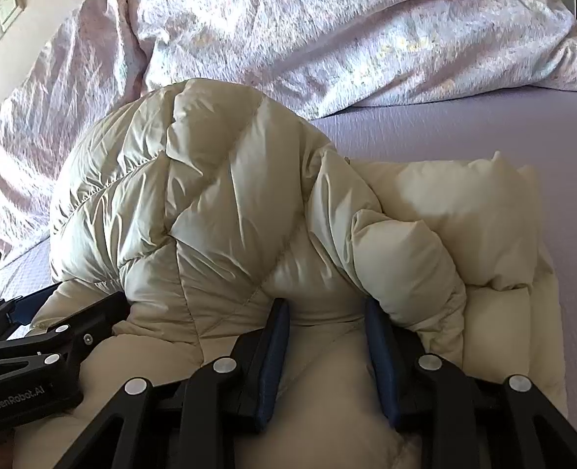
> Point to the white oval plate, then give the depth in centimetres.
Not in view
